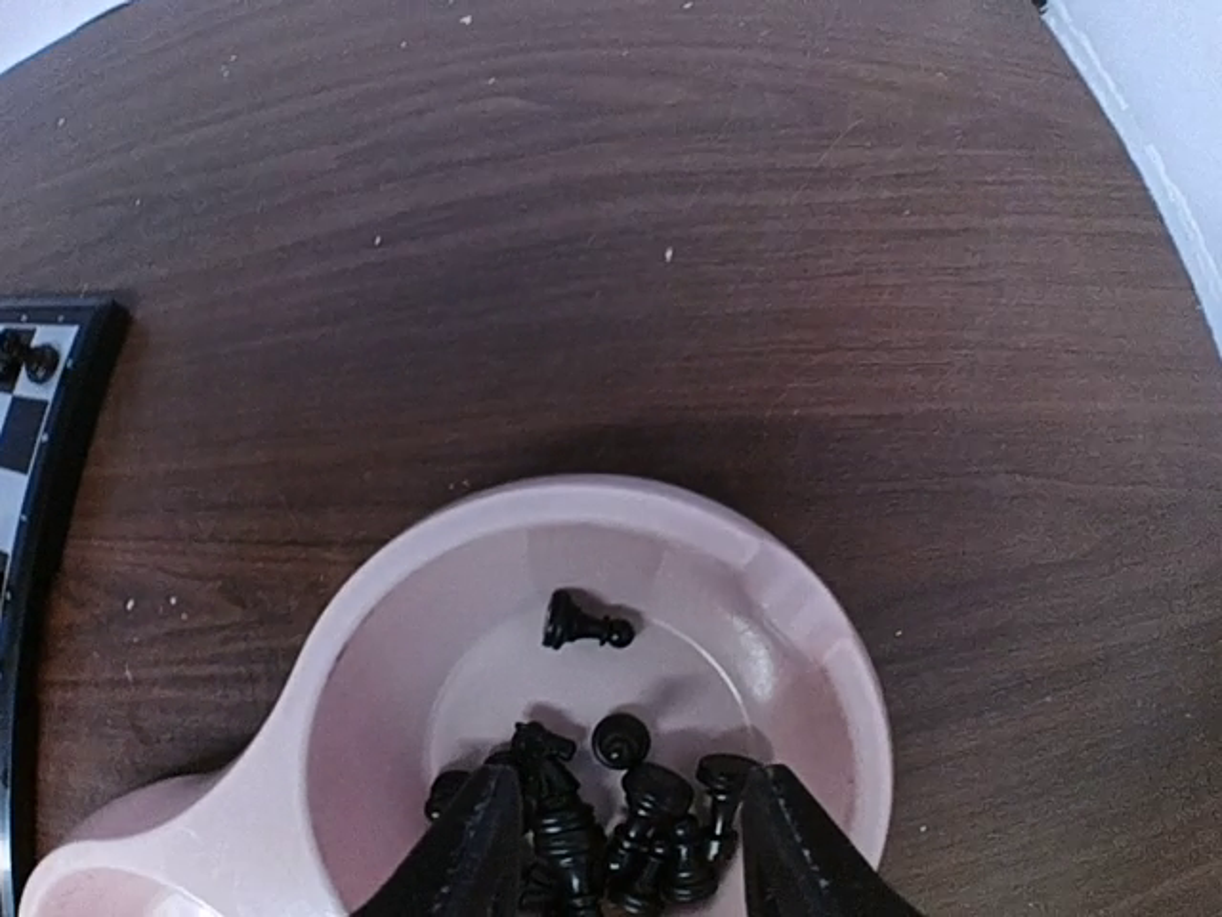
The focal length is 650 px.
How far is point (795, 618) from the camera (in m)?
0.136
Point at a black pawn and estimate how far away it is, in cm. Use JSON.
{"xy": [566, 625], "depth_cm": 16.7}
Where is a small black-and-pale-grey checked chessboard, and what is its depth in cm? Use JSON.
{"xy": [62, 405], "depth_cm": 18.7}
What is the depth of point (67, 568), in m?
0.185
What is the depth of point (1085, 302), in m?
0.208
